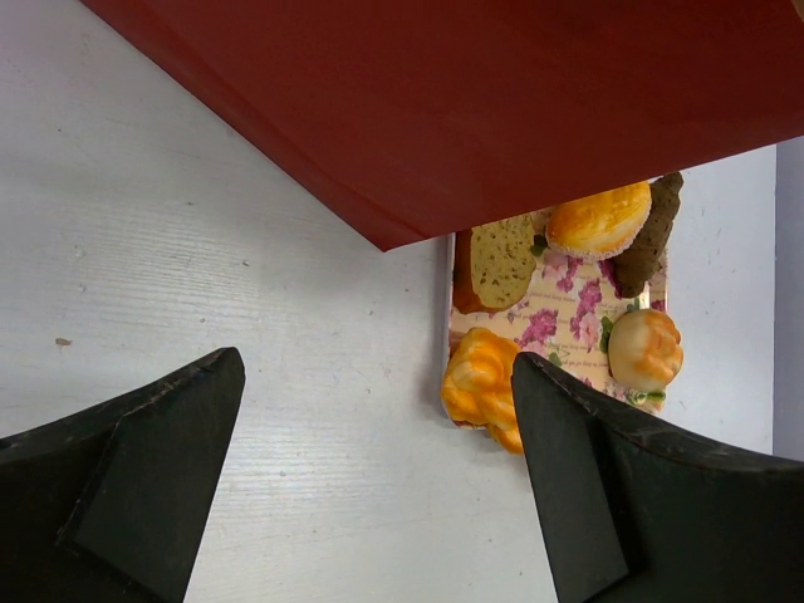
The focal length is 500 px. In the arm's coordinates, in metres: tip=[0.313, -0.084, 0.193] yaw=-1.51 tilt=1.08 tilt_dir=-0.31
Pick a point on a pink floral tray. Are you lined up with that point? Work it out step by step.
Pink floral tray: at (553, 329)
Spot straight below the gripper: (221, 353)
Offset right in the picture ≈ 0.291 m
Offset up in the picture ≈ 0.020 m
Picture right, in the arm's axes = (cos(yaw), sin(yaw)) = (cos(-1.51), sin(-1.51)) = (0.061, -0.998)
Picture up, in the arm's axes = (-sin(yaw), cos(yaw)) = (0.998, 0.061)
Move = offset right × picture right + offset up × picture up = 0.291 × (0.061, -0.998) + 0.020 × (0.998, 0.061) = (0.038, -0.289) m
Target = tip + move = (0.313, -0.084) + (0.038, -0.289) = (0.351, -0.373) m
Distance to move = √(0.038² + (-0.289)²) = 0.291 m
Lined up (within 0.02 m)? 0.291 ≥ 0.02, so no
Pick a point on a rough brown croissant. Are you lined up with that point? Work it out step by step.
Rough brown croissant: at (647, 239)
Spot straight below the gripper: (221, 353)
Offset right in the picture ≈ 0.359 m
Offset up in the picture ≈ 0.103 m
Picture right, in the arm's axes = (cos(yaw), sin(yaw)) = (cos(-1.51), sin(-1.51)) = (0.061, -0.998)
Picture up, in the arm's axes = (-sin(yaw), cos(yaw)) = (0.998, 0.061)
Move = offset right × picture right + offset up × picture up = 0.359 × (0.061, -0.998) + 0.103 × (0.998, 0.061) = (0.125, -0.352) m
Target = tip + move = (0.313, -0.084) + (0.125, -0.352) = (0.438, -0.436) m
Distance to move = √(0.125² + (-0.352)²) = 0.374 m
Lined up (within 0.02 m)? 0.374 ≥ 0.02, so no
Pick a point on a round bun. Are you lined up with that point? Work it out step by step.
Round bun: at (645, 349)
Spot straight below the gripper: (221, 353)
Offset right in the picture ≈ 0.375 m
Offset up in the picture ≈ 0.002 m
Picture right, in the arm's axes = (cos(yaw), sin(yaw)) = (cos(-1.51), sin(-1.51)) = (0.061, -0.998)
Picture up, in the arm's axes = (-sin(yaw), cos(yaw)) = (0.998, 0.061)
Move = offset right × picture right + offset up × picture up = 0.375 × (0.061, -0.998) + 0.002 × (0.998, 0.061) = (0.025, -0.374) m
Target = tip + move = (0.313, -0.084) + (0.025, -0.374) = (0.338, -0.458) m
Distance to move = √(0.025² + (-0.374)²) = 0.375 m
Lined up (within 0.02 m)? 0.375 ≥ 0.02, so no
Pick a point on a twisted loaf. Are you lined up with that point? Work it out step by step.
Twisted loaf: at (484, 390)
Spot straight below the gripper: (221, 353)
Offset right in the picture ≈ 0.177 m
Offset up in the picture ≈ -0.027 m
Picture right, in the arm's axes = (cos(yaw), sin(yaw)) = (cos(-1.51), sin(-1.51)) = (0.061, -0.998)
Picture up, in the arm's axes = (-sin(yaw), cos(yaw)) = (0.998, 0.061)
Move = offset right × picture right + offset up × picture up = 0.177 × (0.061, -0.998) + (-0.027) × (0.998, 0.061) = (-0.016, -0.178) m
Target = tip + move = (0.313, -0.084) + (-0.016, -0.178) = (0.297, -0.262) m
Distance to move = √((-0.016)² + (-0.178)²) = 0.179 m
Lined up (within 0.02 m)? 0.179 ≥ 0.02, so no
